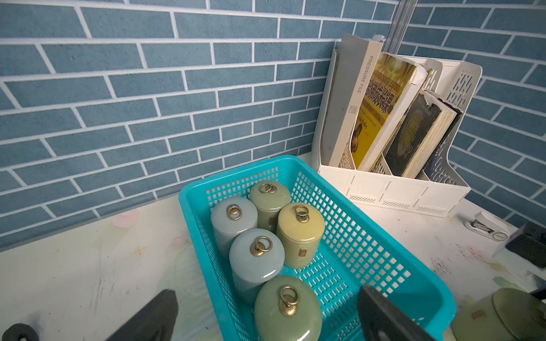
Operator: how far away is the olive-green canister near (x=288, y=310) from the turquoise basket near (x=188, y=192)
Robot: Around 23.8 cm.
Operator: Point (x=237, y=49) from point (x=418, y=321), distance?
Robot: Around 51.0 cm.
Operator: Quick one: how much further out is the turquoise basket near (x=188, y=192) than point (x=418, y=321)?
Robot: Around 11.5 cm.
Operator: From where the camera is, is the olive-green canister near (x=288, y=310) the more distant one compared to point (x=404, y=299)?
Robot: No.
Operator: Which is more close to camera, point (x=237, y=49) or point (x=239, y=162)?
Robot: Point (x=237, y=49).
